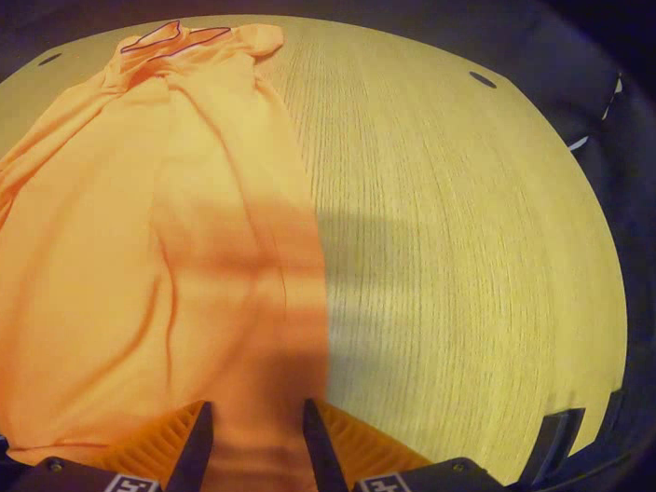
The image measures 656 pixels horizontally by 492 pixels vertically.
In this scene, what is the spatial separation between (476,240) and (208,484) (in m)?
0.231

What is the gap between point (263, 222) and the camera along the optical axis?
0.159 metres

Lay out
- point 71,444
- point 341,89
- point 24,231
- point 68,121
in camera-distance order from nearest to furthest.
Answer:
point 71,444
point 24,231
point 68,121
point 341,89

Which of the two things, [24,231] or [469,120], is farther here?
[469,120]

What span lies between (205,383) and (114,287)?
0.074 metres

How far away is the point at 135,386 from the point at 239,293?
0.246ft

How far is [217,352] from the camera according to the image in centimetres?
12.3

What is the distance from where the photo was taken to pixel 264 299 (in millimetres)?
140

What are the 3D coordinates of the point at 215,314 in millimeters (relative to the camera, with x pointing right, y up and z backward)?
(-53, -37, -131)

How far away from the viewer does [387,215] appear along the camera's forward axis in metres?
0.186

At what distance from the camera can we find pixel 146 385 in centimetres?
10.6

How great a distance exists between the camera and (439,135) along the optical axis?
249 mm

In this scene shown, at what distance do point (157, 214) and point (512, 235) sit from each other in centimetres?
25.2

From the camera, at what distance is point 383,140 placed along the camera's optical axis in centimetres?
22.5

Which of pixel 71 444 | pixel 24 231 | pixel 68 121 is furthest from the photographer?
pixel 68 121

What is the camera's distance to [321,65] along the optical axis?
0.284 metres

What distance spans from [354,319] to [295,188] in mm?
93

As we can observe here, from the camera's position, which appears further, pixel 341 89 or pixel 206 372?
pixel 341 89

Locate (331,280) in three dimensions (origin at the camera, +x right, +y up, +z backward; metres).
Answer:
(0.002, -0.021, -0.156)

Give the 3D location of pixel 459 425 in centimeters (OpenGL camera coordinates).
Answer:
(8.5, -11.0, -13.2)

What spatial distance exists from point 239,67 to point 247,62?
1.3 centimetres

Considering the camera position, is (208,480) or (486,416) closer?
(208,480)

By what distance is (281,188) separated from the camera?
0.175m
